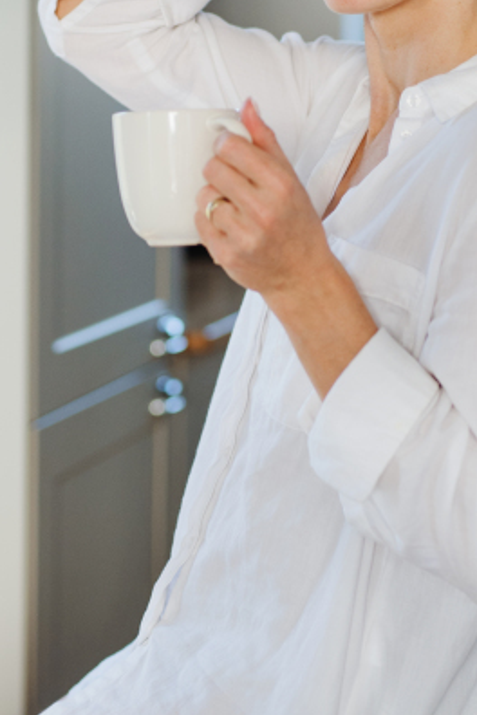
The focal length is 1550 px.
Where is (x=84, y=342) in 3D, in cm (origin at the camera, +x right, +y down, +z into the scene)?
(-19, -2, 191)

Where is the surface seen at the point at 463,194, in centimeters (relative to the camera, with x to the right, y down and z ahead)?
(15, -11, 101)

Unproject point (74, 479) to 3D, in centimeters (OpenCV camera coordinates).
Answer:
(-20, 15, 191)

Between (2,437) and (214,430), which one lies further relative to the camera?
(2,437)

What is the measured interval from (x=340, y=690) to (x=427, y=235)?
331 mm

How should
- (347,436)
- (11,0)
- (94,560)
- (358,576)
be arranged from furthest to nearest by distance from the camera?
(94,560) → (11,0) → (358,576) → (347,436)

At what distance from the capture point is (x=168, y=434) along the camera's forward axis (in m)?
2.23

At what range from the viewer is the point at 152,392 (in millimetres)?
2162

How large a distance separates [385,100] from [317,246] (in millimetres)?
350

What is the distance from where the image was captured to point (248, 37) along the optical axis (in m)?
1.40

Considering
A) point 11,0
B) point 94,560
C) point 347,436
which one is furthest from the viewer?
point 94,560

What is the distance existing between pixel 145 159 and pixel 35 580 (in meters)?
0.94

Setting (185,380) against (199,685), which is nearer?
(199,685)

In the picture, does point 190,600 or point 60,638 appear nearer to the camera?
point 190,600

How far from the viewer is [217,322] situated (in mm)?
2493

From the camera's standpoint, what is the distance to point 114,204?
1987mm

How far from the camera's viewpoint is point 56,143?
1793 mm

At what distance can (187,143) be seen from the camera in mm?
967

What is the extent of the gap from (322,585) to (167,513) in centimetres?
112

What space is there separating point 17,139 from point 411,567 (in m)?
0.80

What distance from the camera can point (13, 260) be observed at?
1.74m

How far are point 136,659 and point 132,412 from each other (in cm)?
87

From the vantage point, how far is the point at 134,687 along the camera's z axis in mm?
1201
